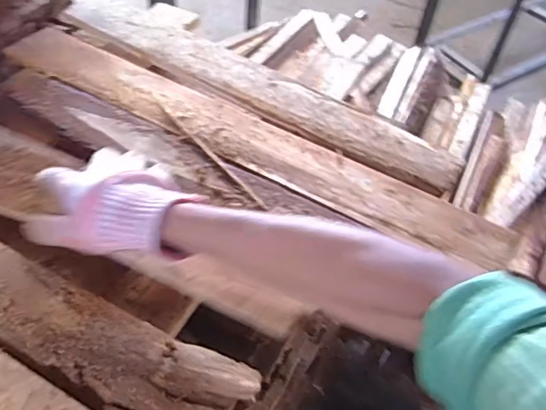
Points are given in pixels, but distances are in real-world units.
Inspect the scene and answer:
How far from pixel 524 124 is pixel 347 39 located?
523mm

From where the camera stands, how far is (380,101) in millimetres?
1255

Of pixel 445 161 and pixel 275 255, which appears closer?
pixel 275 255

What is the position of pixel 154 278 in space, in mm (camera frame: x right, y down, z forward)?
(-109, 68, 454)

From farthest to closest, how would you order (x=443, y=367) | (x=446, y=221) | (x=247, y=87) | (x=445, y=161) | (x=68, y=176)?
1. (x=247, y=87)
2. (x=445, y=161)
3. (x=446, y=221)
4. (x=68, y=176)
5. (x=443, y=367)

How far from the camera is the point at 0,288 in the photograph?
412 mm

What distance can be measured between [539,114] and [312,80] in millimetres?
801

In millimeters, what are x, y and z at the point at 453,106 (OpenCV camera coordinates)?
(448, -244, 1244)

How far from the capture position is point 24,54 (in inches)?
25.73

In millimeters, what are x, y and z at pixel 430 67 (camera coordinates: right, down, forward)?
(417, -364, 1329)

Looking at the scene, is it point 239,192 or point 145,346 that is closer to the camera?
point 145,346

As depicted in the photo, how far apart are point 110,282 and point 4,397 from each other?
0.151 metres

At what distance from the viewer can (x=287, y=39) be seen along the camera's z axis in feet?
4.596

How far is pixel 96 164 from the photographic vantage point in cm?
45.3

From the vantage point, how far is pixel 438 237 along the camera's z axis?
1.579 feet

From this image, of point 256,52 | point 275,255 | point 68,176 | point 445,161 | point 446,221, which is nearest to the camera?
point 275,255

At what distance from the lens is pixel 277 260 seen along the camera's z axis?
0.373 metres

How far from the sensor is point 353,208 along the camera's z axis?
504mm

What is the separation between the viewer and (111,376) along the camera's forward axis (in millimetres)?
373

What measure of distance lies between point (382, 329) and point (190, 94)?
38.3 centimetres

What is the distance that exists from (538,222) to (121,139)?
2.660 ft

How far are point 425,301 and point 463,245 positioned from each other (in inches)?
7.22

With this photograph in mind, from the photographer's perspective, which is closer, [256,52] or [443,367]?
[443,367]
